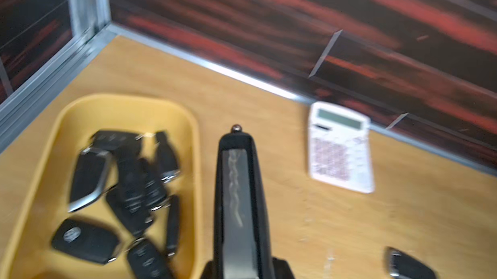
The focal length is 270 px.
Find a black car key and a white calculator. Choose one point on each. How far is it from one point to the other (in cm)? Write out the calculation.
Black car key: pixel (155, 278), depth ≈ 28.9 cm
White calculator: pixel (340, 157), depth ≈ 47.9 cm
Difference across the image ≈ 28.3 cm
Depth difference = 47.9 - 28.9 = 19.0 cm
Distance = √(difference across the image² + depth difference²) = √(28.3² + 19.0²) = 34.1 cm
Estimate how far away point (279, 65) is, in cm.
57.3
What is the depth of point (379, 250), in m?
0.410
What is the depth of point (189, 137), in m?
0.380
